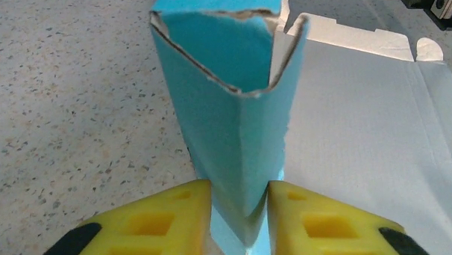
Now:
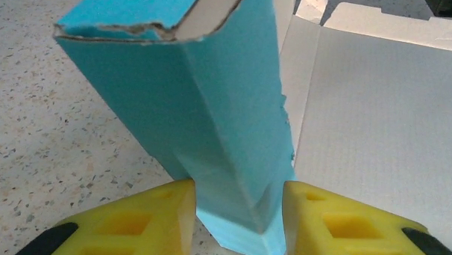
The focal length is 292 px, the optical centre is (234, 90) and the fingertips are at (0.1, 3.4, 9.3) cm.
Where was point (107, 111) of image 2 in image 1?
[113, 101]
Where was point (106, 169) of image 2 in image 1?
[121, 155]
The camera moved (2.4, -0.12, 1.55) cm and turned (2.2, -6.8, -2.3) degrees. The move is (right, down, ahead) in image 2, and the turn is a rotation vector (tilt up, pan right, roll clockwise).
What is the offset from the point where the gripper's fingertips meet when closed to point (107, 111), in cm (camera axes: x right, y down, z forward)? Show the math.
Match in image 1: (113, 101)
Lens distortion: small
Corrected for the turn = (113, 101) rotated by (-2.2, 6.8, 2.3) degrees = (151, 108)
Parallax in x = 151 − 107 = 44 px
Pixels from centre = 151 − 234 = -83 px
Depth = (focal length × move right − pixels from centre × move ahead) / parallax = (292 × 2.4 − (-83) × 1.55) / 44 = (700.8 − (-128.65)) / 44 = 829.45 / 44 = 18.9 cm
Right of the camera = (x − centre x) × depth / focal length = (107 − 234) × 18.9 / 292 = -8.2 cm
Down from the camera = (y − centre y) × depth / focal length = (111 − 90) × 18.9 / 292 = 1.4 cm
From the fingertips = (right, down, depth) − fingertips = (-8.2, 1.4, 18.9) − (0.1, 3.4, 9.3) = (-8.3, -2.0, 9.6) cm
Between the fingers? no
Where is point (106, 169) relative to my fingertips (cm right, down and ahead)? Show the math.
Match in image 1: (121, 155)
Lens distortion: small
Corrected for the turn = (121, 155) rotated by (-2.2, 6.8, 2.3) degrees = (156, 160)
Parallax in x = 156 − 106 = 50 px
Pixels from centre = 156 − 234 = -78 px
Depth = (focal length × move right − pixels from centre × move ahead) / parallax = (292 × 2.4 − (-78) × 1.55) / 50 = (700.8 − (-120.9)) / 50 = 821.7 / 50 = 16.4 cm
Right of the camera = (x − centre x) × depth / focal length = (106 − 234) × 16.4 / 292 = -7.2 cm
Down from the camera = (y − centre y) × depth / focal length = (169 − 90) × 16.4 / 292 = 4.4 cm
From the fingertips = (right, down, depth) − fingertips = (-7.2, 4.4, 16.4) − (0.1, 3.4, 9.3) = (-7.3, 1.0, 7.1) cm
Between the fingers? no
